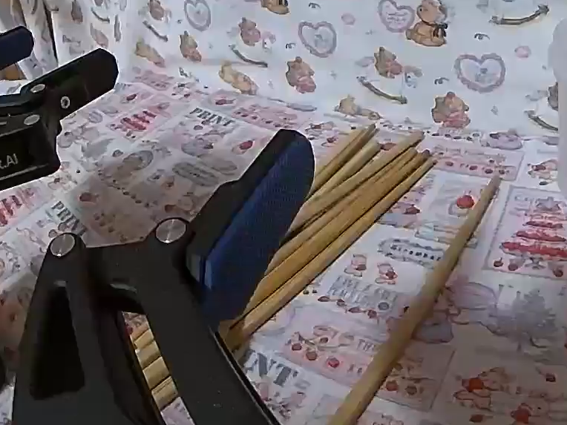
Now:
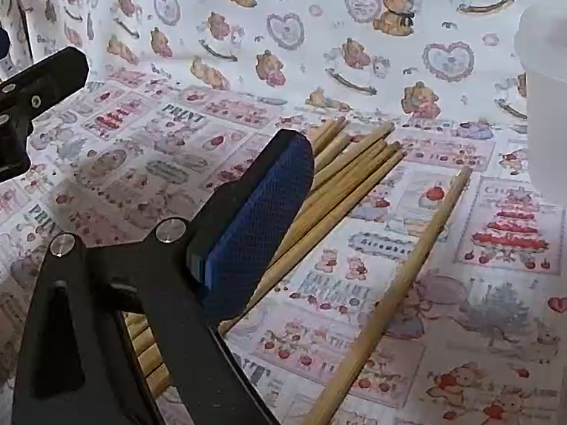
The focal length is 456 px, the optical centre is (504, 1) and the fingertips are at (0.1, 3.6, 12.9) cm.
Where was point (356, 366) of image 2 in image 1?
[384, 369]
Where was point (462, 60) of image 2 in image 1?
[494, 71]
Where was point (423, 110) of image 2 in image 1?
[453, 119]
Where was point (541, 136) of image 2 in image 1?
out of view
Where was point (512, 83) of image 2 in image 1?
[542, 94]
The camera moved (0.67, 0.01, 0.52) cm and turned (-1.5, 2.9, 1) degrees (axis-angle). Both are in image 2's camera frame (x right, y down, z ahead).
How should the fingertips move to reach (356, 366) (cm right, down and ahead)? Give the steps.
Same point in image 1: (384, 369)
Lens distortion: too large to triangulate
Depth ≈ 13.8 cm
Right of the camera ≈ -6.2 cm
Down from the camera ≈ 15.4 cm
From the fingertips = (right, down, depth) − fingertips = (-6.2, 15.4, 13.8) − (0.1, 3.6, 12.9) = (-6.3, 11.8, 0.9) cm
Would closing now pinch that exact spot? no
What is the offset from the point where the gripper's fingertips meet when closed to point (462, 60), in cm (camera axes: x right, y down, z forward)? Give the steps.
Same point in image 1: (494, 71)
Lens distortion: small
Corrected for the turn = (494, 71) rotated by (1.5, -2.9, -1) degrees = (472, 59)
Parallax in x = 472 − 462 = 10 px
Pixels from centre = 472 − 504 = -32 px
Depth = (focal length × move right − pixels from centre × move ahead) ÷ parallax = (456 × 0.67 − (-32) × 0.52) ÷ 10 = (305.52 − (-16.64)) ÷ 10 = 322.16 ÷ 10 = 32.2 cm
Right of the camera = (x − centre x) × depth ÷ focal length = (462 − 504) × 32.2 ÷ 456 = -3.0 cm
Down from the camera = (y − centre y) × depth ÷ focal length = (60 − 1) × 32.2 ÷ 456 = 4.2 cm
From the fingertips = (right, down, depth) − fingertips = (-3.0, 4.2, 32.2) − (0.1, 3.6, 12.9) = (-3.1, 0.6, 19.3) cm
Would closing now pinch that exact spot? no
